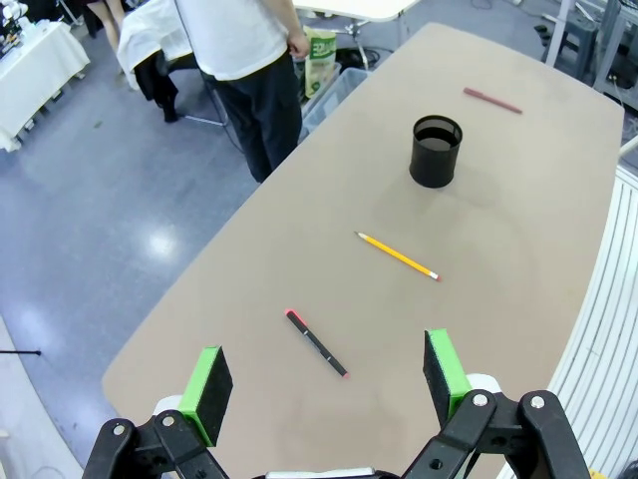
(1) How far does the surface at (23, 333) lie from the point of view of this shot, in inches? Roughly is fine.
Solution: approx. 67 in
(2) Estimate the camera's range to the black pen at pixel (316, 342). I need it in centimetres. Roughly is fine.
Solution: approx. 51 cm
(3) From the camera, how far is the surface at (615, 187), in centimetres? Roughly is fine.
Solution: approx. 70 cm
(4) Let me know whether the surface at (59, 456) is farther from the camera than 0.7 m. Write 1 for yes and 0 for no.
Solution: 1
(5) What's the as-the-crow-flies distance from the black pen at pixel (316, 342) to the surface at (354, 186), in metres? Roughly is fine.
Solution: approx. 0.29 m
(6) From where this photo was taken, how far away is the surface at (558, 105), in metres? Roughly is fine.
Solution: approx. 0.67 m
